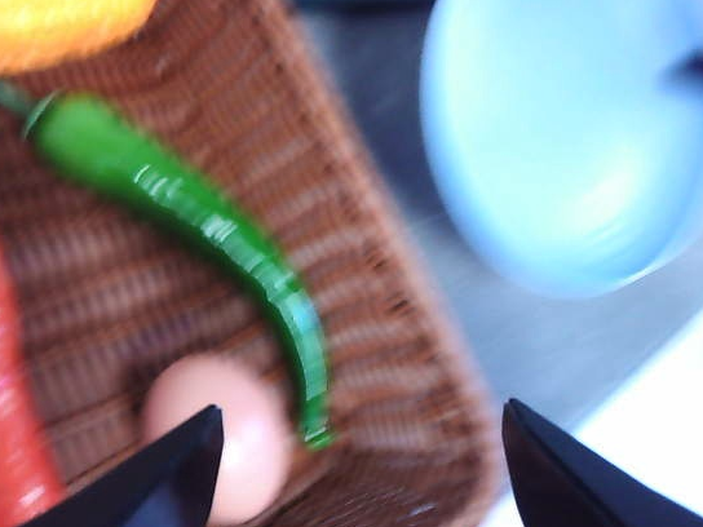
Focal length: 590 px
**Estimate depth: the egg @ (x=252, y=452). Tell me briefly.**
0.191 meters or so.

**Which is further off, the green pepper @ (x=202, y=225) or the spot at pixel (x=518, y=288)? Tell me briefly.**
Looks like the spot at pixel (x=518, y=288).

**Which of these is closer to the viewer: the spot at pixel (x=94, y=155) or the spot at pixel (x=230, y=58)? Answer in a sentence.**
The spot at pixel (x=94, y=155) is closest.

